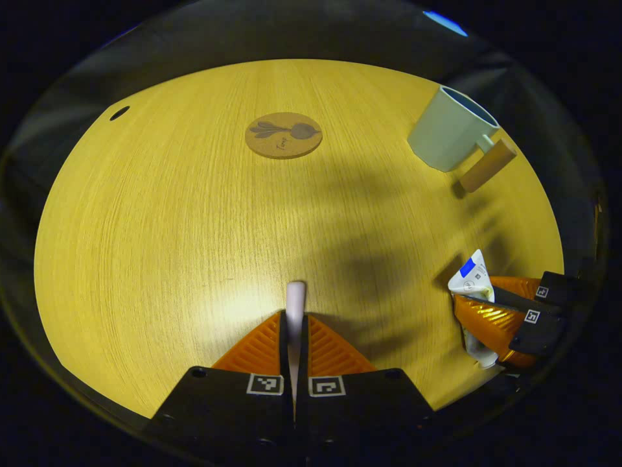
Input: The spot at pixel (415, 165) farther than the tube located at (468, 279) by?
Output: about 8.3 centimetres
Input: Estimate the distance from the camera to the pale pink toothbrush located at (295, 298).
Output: about 13.7 centimetres
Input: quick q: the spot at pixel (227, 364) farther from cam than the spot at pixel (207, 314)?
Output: no
